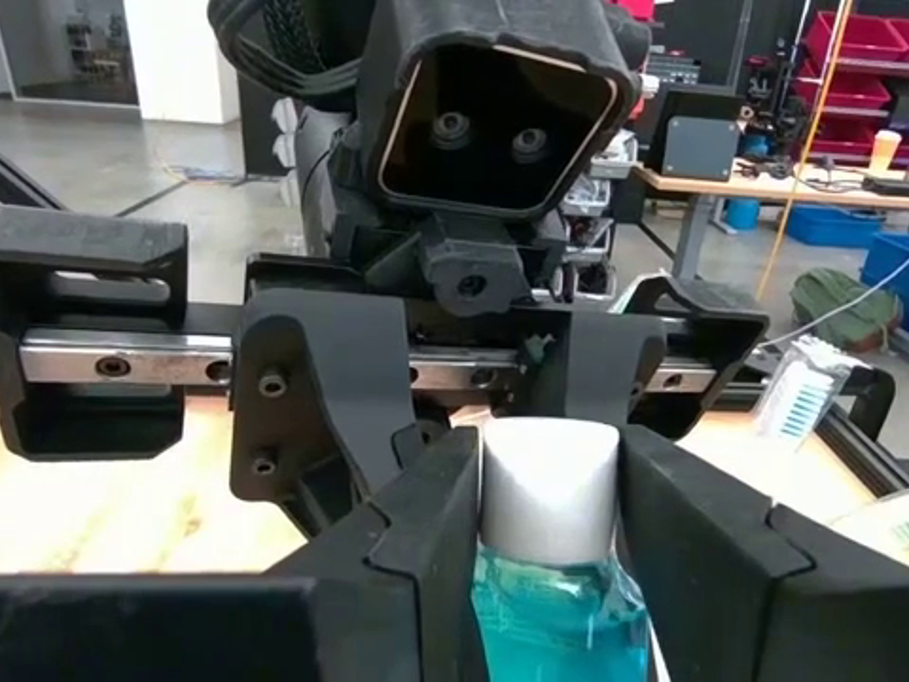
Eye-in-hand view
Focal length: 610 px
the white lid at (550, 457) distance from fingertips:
1.3 cm
